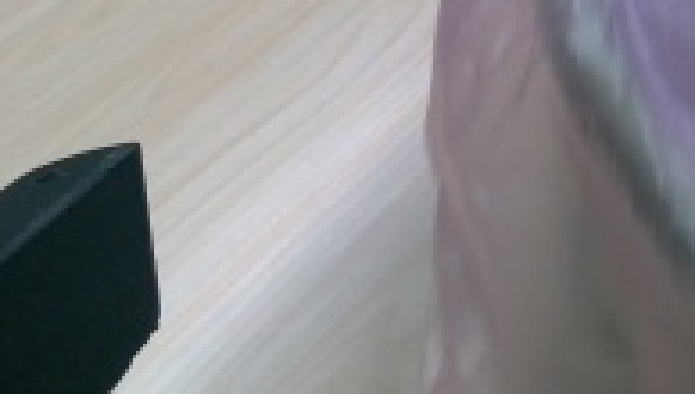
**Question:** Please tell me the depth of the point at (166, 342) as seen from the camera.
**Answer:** 32.1 centimetres

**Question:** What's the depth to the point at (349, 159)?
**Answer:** 36.6 centimetres

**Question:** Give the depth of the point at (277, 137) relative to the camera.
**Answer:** 37.6 centimetres

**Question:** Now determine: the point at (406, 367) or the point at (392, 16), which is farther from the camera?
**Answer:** the point at (392, 16)

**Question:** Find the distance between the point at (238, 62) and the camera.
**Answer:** 40.5 centimetres

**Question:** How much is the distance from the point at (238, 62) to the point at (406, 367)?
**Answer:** 18.3 centimetres

